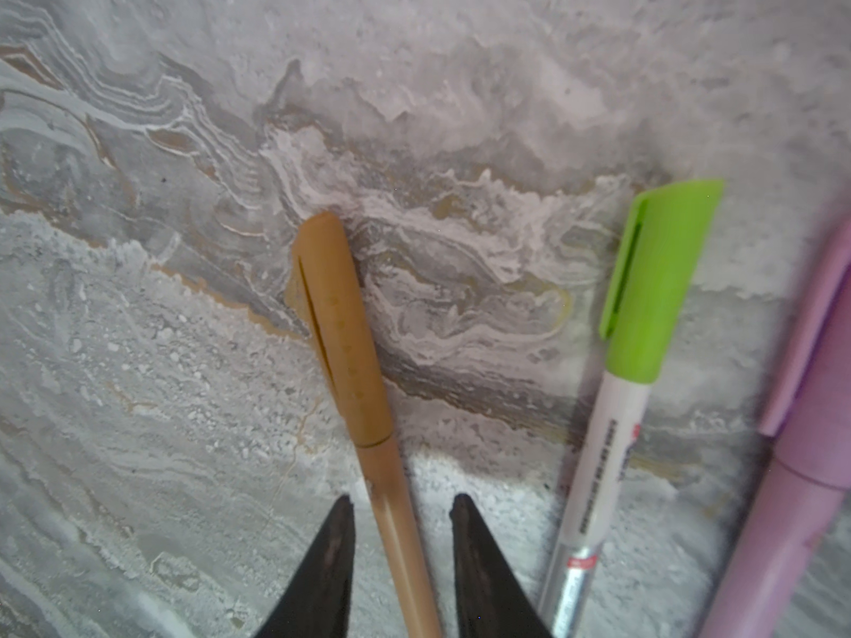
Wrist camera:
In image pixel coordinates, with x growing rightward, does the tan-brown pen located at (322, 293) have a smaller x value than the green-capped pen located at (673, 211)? yes
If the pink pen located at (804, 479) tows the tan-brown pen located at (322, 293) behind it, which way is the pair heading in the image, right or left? right
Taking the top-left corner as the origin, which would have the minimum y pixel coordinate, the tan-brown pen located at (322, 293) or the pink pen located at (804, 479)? the tan-brown pen
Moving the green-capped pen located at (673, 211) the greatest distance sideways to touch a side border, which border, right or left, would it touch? left
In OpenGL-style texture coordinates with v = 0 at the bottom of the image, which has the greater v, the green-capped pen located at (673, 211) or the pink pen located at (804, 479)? the green-capped pen
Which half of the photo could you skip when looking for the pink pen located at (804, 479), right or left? left
